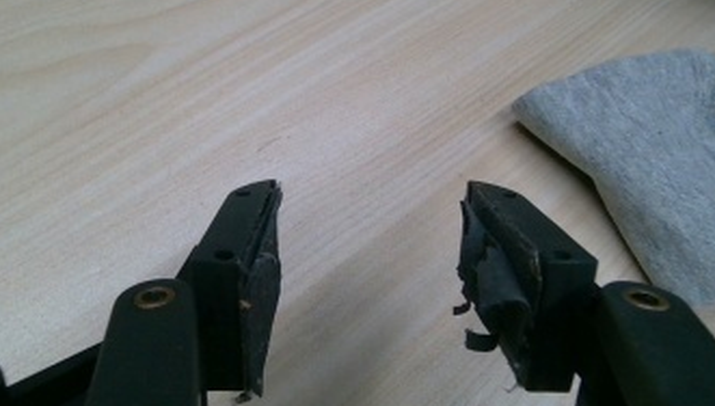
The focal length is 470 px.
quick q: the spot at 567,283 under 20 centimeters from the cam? Yes
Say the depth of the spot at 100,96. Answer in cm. I'd say 14.8 centimeters.
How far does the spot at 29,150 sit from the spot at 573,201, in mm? It's about 170 millimeters.
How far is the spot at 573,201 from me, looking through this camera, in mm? It's about 155 millimeters away.
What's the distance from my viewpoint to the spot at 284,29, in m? It's roughly 0.176 meters from the lens.
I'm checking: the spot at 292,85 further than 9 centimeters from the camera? Yes
